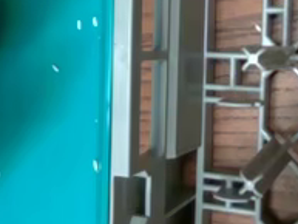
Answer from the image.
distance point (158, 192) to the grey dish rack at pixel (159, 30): 81 mm
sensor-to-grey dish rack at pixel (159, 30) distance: 251 mm
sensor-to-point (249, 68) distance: 290 mm
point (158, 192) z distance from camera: 255 mm
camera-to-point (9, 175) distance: 381 mm
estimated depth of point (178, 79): 255 mm
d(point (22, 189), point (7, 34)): 113 mm
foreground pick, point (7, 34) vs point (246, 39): point (246, 39)
